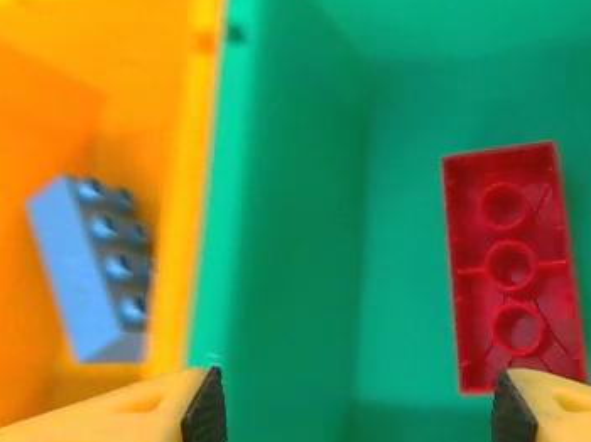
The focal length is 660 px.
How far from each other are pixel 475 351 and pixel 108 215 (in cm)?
13.6

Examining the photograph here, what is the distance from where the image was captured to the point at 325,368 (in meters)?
0.19

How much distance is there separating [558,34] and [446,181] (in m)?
0.06

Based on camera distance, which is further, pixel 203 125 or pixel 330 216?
pixel 330 216

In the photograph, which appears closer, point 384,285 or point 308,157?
point 308,157

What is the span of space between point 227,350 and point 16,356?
13.3 cm

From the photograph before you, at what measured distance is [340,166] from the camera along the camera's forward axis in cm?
19.9

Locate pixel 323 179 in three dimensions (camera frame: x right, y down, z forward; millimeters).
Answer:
(8, -12, 188)

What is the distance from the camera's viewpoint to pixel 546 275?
16.3 centimetres

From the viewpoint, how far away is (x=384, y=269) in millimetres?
211

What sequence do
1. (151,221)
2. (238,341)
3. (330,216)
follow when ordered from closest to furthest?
(238,341), (330,216), (151,221)

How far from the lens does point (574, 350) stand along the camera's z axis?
0.16 metres

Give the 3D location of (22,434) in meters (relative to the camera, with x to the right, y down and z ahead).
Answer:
(-0.029, 0.022, 0.076)

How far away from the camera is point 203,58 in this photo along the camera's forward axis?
0.16 m

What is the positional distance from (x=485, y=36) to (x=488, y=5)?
0.02 m

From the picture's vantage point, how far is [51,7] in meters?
0.21

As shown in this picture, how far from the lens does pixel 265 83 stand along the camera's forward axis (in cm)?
16.1

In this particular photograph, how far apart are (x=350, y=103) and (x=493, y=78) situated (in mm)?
47

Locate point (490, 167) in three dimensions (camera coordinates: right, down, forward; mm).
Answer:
(53, -14, 177)

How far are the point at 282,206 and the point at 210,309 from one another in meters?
0.03

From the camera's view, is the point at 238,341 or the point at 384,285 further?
the point at 384,285

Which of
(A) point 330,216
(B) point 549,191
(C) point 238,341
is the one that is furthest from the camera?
(A) point 330,216

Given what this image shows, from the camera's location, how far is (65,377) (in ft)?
0.85
